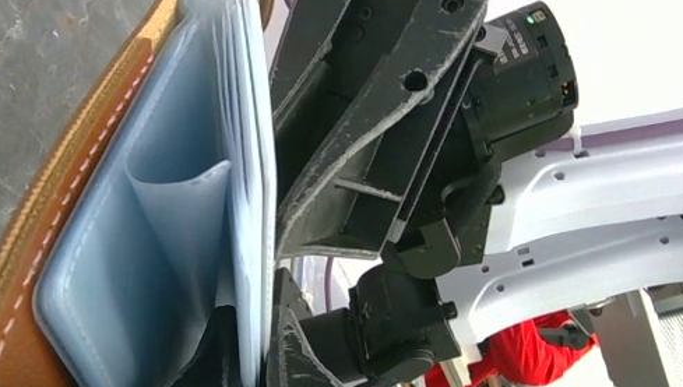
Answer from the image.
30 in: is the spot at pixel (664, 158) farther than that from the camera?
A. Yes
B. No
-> B. No
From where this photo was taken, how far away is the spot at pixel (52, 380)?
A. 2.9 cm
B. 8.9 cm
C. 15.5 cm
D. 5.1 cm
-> B. 8.9 cm
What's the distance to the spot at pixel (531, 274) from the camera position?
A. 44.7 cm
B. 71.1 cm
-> A. 44.7 cm
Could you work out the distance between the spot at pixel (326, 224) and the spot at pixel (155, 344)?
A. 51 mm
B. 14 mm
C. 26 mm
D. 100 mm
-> D. 100 mm
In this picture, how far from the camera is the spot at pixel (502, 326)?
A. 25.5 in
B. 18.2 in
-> B. 18.2 in
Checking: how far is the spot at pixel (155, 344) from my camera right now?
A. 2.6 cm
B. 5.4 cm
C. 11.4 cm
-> C. 11.4 cm
